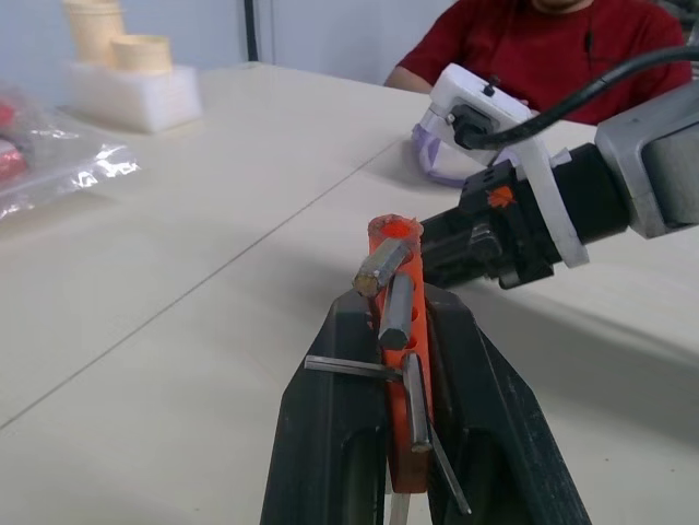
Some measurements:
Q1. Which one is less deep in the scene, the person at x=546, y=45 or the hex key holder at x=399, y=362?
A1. hex key holder

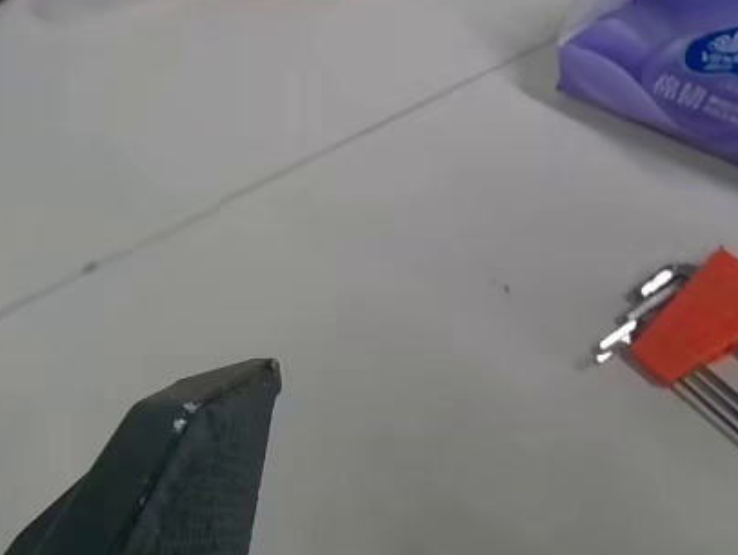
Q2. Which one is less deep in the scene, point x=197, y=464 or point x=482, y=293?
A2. point x=197, y=464

